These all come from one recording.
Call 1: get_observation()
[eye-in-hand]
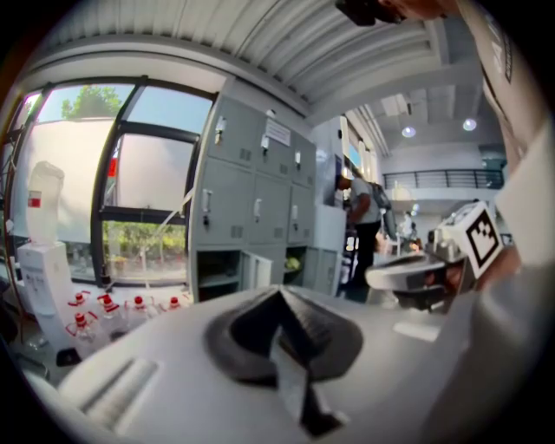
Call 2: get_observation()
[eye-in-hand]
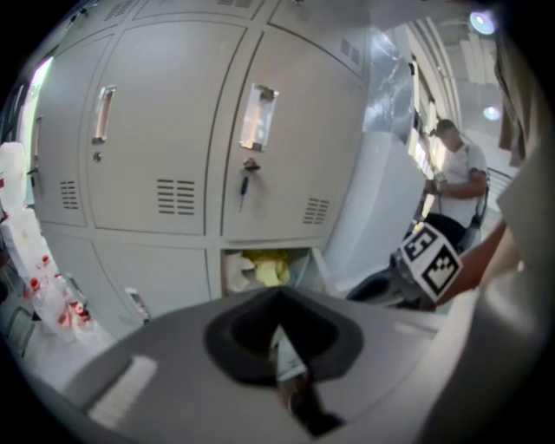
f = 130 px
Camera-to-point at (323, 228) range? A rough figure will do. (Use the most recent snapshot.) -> 0.34m
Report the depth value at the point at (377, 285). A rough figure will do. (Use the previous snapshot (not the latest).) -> 0.14m
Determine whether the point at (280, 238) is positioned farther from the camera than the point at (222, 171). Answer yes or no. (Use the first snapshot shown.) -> yes
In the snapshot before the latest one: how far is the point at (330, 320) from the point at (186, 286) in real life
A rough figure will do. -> 1.46m
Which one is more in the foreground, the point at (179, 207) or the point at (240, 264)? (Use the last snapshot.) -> the point at (179, 207)
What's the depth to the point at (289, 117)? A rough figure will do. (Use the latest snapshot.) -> 0.19m
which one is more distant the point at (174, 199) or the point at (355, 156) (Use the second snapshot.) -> the point at (355, 156)
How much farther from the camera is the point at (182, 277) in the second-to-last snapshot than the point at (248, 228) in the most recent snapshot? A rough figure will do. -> 0.89m
